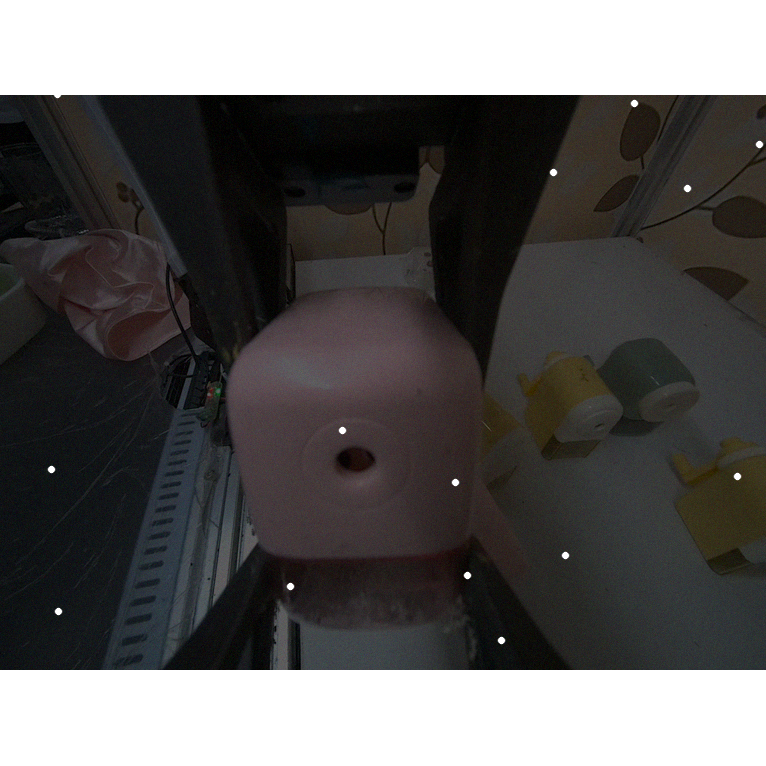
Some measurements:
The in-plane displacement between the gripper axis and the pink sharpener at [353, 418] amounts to 0.1 in left and 2.1 in up.
